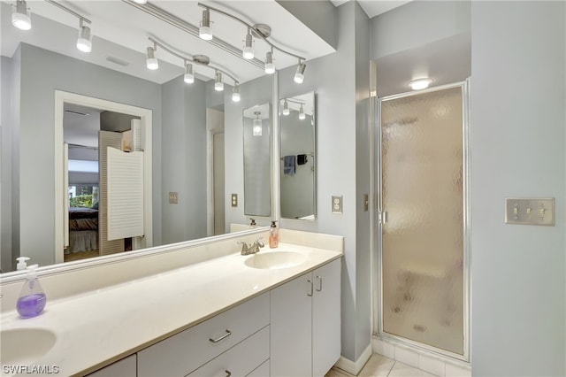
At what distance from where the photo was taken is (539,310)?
1123 millimetres

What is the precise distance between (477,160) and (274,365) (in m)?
1.39

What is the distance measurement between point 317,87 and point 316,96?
64 mm

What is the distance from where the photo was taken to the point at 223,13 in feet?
4.42

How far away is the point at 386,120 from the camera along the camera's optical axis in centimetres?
200

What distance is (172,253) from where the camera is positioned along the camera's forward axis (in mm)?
1382

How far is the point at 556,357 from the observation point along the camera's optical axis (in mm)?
1092

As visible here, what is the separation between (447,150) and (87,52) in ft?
7.00

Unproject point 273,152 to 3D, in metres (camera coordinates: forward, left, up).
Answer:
(2.08, 0.08, 0.29)

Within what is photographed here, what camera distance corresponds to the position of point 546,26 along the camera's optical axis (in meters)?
1.11

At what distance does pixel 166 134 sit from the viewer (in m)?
1.39

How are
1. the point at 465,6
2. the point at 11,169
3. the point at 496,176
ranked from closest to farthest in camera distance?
the point at 11,169 → the point at 496,176 → the point at 465,6

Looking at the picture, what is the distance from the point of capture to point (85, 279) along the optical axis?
3.55ft

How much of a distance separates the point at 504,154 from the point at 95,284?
1945 millimetres

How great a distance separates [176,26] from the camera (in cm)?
137

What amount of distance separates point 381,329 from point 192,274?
158cm

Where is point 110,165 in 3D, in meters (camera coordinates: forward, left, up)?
(1.17, 0.79, 0.11)

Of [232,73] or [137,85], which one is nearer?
[137,85]

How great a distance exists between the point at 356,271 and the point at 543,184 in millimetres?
1070

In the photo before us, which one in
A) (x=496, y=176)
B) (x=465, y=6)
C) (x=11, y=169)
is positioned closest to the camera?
(x=11, y=169)

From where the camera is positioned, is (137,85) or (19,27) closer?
(19,27)

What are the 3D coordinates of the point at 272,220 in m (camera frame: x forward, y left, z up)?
(2.04, 0.08, -0.26)

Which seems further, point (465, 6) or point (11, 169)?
point (465, 6)
